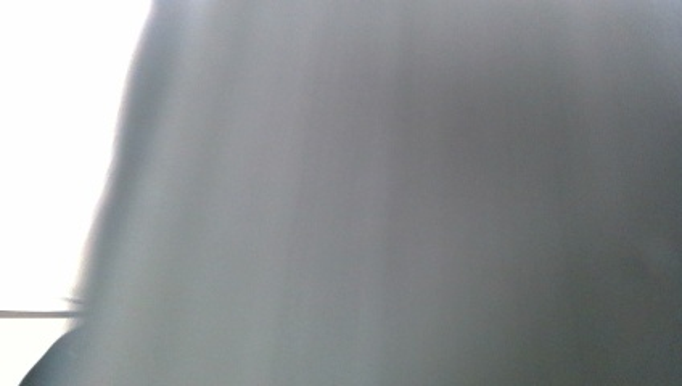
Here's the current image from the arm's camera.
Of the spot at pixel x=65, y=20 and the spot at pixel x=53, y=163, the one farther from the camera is the spot at pixel x=65, y=20.
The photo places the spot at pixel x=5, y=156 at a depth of 10.8 inches.
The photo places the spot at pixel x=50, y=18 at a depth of 12.8 inches.
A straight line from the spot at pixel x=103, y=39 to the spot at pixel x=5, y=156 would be 5.1 inches long.
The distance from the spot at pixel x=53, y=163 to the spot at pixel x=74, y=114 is 1.8 inches.
